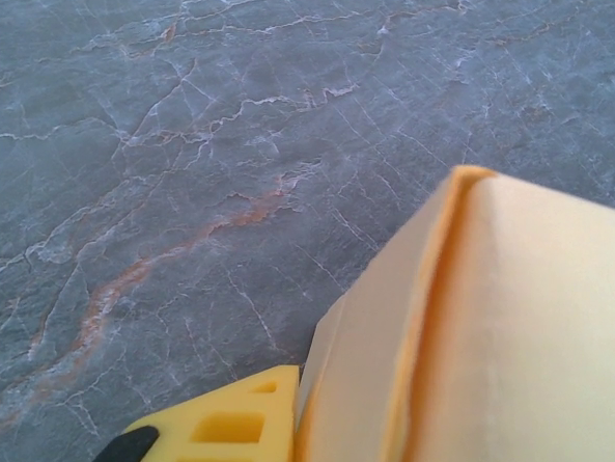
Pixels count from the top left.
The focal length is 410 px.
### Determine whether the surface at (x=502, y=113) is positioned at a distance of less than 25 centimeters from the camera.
Yes

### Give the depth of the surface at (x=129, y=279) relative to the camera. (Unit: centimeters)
Roughly 13.3 centimeters

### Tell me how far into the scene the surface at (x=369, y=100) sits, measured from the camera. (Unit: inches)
Roughly 6.8 inches

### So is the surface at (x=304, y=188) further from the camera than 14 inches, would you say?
No

